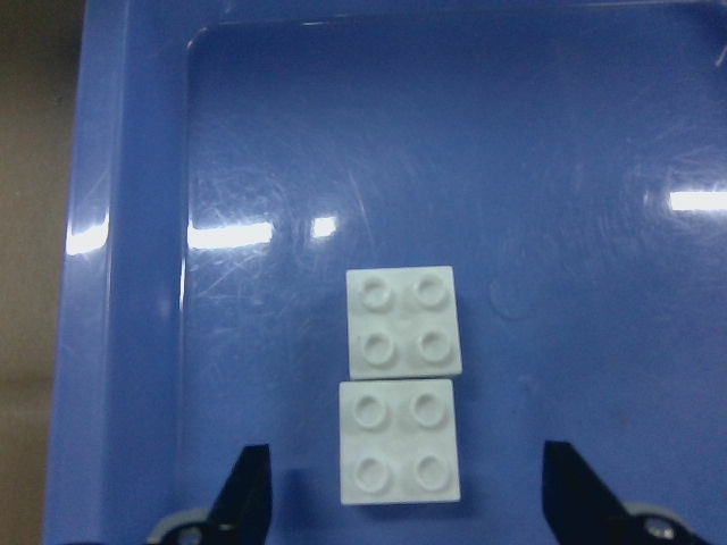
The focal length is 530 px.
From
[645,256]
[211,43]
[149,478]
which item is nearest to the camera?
[149,478]

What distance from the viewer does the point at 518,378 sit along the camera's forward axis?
0.555 ft

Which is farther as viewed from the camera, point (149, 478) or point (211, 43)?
point (211, 43)

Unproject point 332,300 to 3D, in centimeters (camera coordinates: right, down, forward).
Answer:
(-1.1, 0.9, 17.6)

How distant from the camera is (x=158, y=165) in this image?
0.597ft

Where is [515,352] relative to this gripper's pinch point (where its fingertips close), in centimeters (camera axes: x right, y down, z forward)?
(3.7, -3.2, 1.1)

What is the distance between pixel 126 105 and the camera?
171 millimetres

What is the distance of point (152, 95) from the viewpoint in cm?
18.5

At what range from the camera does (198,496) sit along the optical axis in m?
0.16

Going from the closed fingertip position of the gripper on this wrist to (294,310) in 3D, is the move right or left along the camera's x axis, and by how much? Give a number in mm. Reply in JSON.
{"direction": "left", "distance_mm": 35}

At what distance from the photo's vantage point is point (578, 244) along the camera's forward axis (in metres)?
0.18

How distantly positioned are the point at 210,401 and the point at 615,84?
184 mm

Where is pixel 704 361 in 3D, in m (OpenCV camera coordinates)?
(0.110, 0.029, 0.171)

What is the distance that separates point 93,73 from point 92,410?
10.6 cm

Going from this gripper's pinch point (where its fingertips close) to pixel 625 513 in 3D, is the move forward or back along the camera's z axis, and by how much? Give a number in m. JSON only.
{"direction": "back", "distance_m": 0.047}

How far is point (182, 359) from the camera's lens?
0.558 ft

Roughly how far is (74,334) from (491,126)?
153 mm

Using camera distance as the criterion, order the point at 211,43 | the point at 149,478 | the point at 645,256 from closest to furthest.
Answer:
1. the point at 149,478
2. the point at 645,256
3. the point at 211,43

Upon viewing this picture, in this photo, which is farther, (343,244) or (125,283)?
(343,244)

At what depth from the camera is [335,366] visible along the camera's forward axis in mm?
170

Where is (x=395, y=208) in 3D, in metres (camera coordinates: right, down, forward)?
(0.010, -0.023, 0.185)

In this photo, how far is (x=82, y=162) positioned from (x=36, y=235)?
0.04 meters

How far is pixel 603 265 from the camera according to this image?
0.18 meters

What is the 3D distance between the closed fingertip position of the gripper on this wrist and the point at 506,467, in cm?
3.1

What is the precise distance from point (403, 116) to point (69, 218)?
0.382 ft

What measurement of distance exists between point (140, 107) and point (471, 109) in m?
0.12

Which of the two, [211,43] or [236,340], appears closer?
[236,340]
